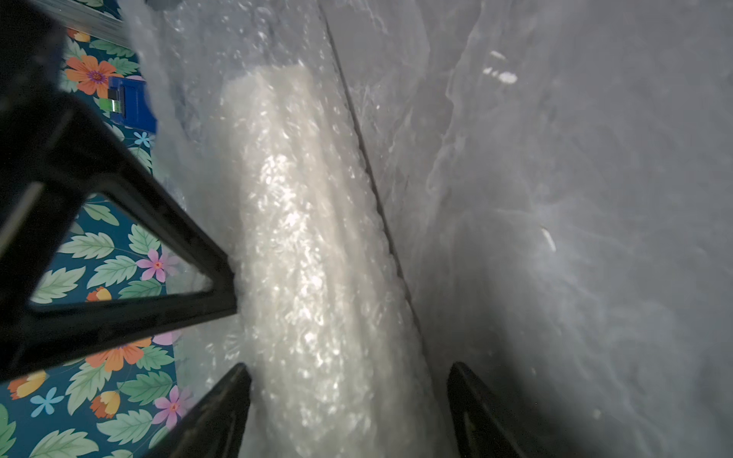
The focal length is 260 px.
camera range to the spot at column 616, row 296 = 0.070 meters
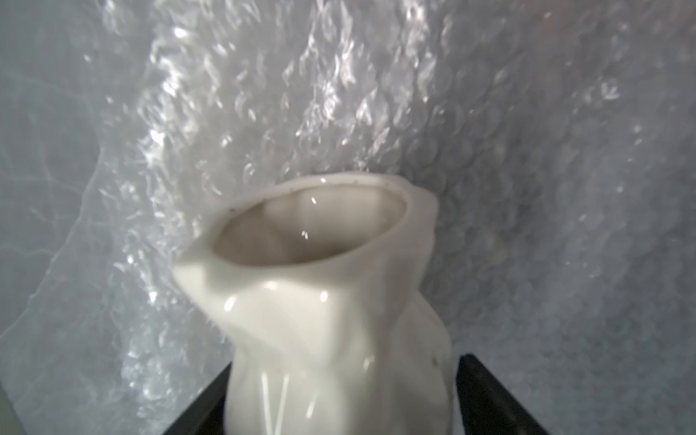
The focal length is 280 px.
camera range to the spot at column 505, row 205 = 0.099 meters
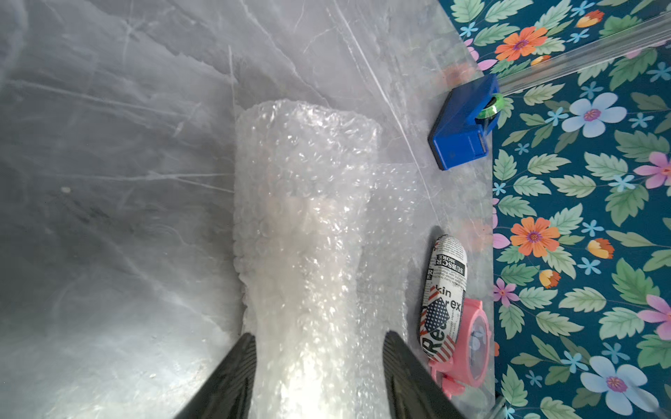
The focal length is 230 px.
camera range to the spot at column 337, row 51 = 0.242 meters
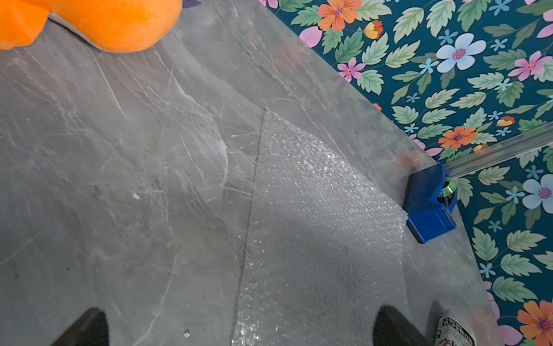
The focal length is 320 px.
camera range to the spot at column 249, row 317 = 0.291 meters
